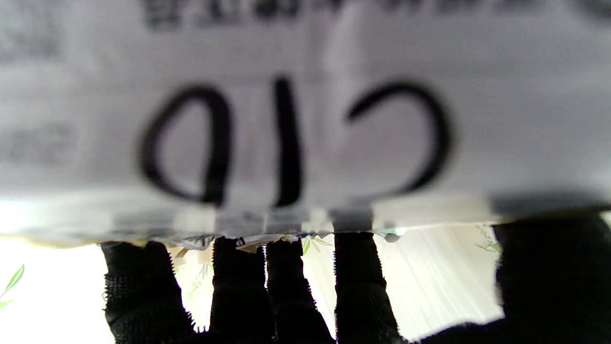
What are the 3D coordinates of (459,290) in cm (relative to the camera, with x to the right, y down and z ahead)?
(35.1, 25.1, 56.6)

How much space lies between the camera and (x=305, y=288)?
11.6 cm

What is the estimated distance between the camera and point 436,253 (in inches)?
23.74

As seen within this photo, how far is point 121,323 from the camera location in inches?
2.85

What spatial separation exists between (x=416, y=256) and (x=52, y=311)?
699 millimetres

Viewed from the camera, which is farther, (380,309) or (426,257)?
(426,257)

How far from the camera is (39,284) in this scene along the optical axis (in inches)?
16.98

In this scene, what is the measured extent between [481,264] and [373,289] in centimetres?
68.4

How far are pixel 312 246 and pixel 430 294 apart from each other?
0.877 ft

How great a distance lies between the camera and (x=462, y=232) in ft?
2.163

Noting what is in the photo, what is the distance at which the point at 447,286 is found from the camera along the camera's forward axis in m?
0.564

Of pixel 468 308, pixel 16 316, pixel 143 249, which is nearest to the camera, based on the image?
pixel 143 249

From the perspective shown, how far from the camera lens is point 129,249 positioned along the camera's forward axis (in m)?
0.083

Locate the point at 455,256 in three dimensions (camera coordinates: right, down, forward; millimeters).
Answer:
(370, 191, 614)

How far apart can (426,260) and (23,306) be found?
0.755m

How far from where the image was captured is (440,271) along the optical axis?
579mm

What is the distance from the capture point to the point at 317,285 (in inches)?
20.29

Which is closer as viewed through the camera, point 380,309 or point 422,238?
point 380,309

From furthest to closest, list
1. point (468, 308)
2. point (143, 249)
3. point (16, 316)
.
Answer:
point (468, 308)
point (16, 316)
point (143, 249)

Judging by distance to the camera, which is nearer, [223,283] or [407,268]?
[223,283]

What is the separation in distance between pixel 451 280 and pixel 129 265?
0.663 metres

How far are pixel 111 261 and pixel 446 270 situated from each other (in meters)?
0.666

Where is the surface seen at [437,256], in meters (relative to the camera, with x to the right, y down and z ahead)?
(0.318, 0.186, 0.598)
